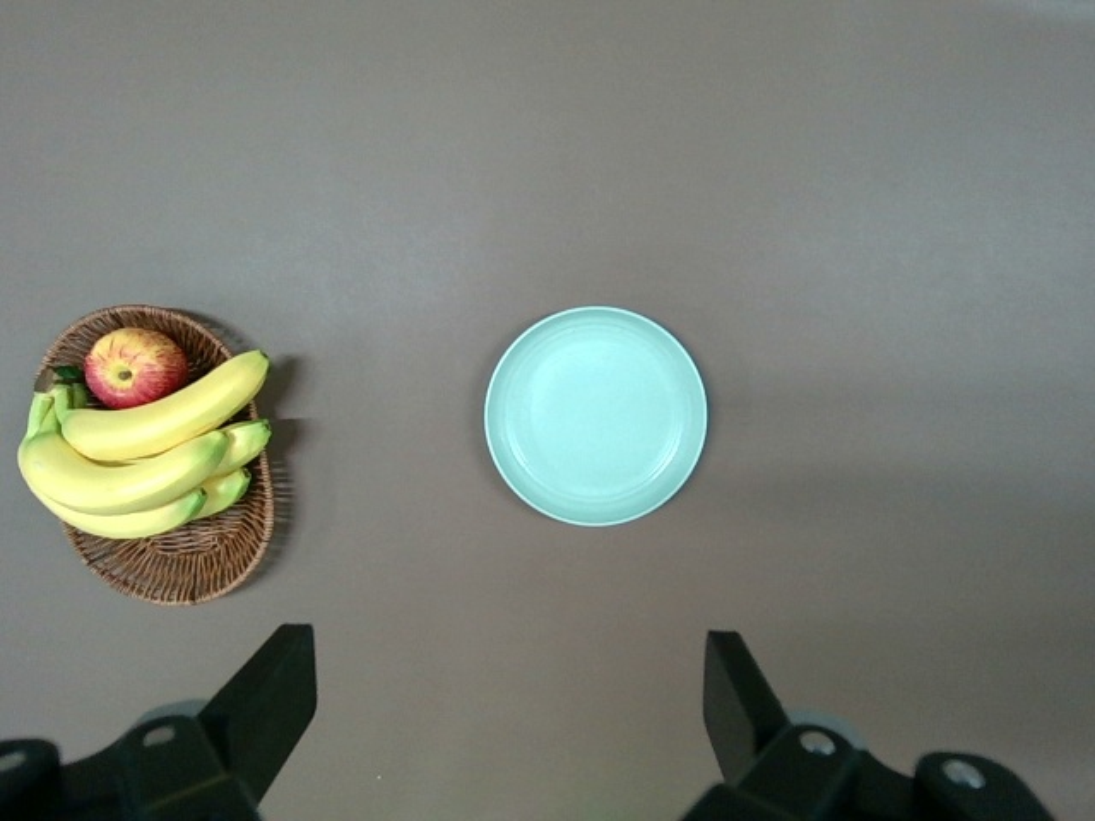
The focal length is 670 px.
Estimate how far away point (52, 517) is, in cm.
64.1
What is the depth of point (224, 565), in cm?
62.6
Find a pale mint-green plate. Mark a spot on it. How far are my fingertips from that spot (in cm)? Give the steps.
Where the fingertips would meet: pixel (511, 668), depth ≈ 16.4 cm
Pale mint-green plate: pixel (594, 414), depth ≈ 61.3 cm
Forward = object depth - fingertip depth = 61.3 - 16.4 = 44.9 cm
Right of the fingertips ≈ 4.9 cm
Down from the fingertips ≈ -6.5 cm
Total distance = sqrt(forward^2 + right^2 + down^2) = sqrt(44.9^2 + 4.9^2 + (-6.5)^2) = 45.6 cm
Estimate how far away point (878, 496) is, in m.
0.623
